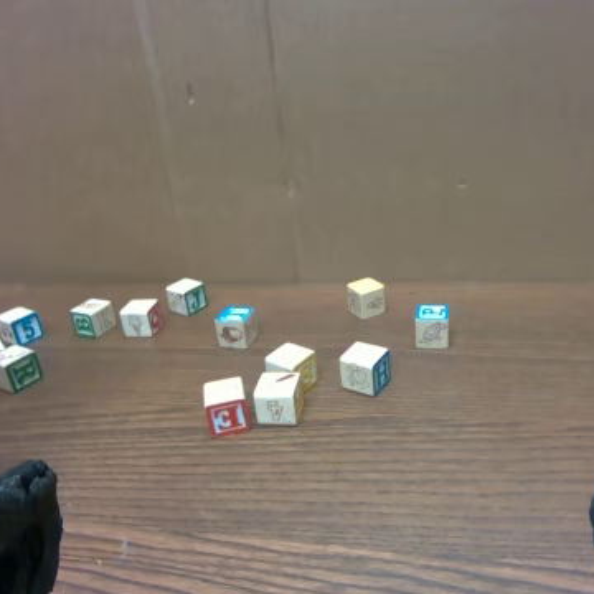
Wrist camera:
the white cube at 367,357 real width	0.04 meters.
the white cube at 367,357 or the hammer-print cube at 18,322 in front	The white cube.
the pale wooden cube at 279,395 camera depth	0.40 meters.
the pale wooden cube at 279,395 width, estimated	0.04 meters.
